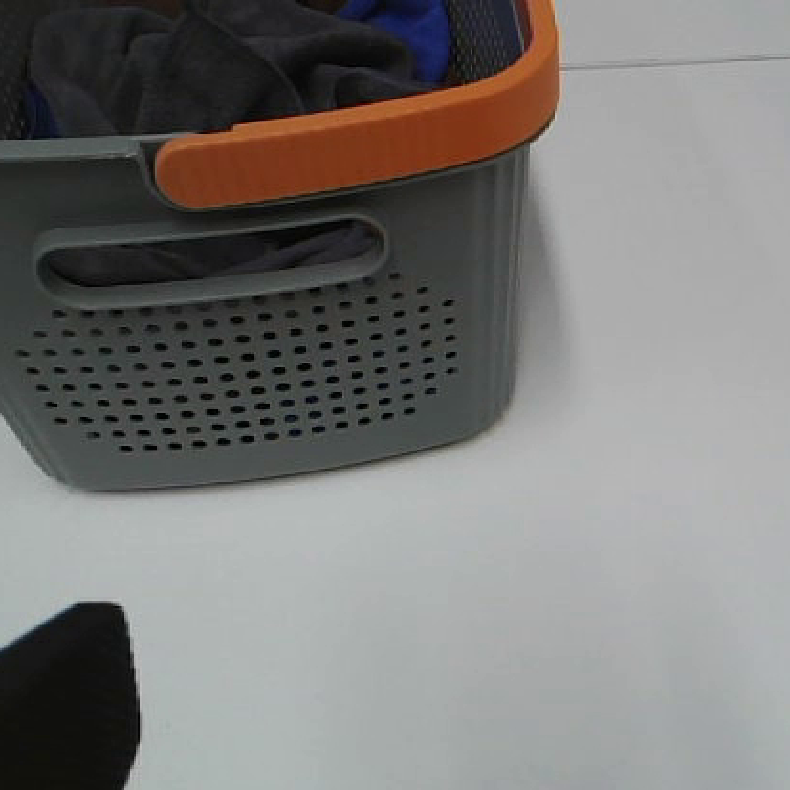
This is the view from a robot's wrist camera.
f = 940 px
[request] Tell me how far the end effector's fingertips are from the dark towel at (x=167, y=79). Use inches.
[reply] 16.2
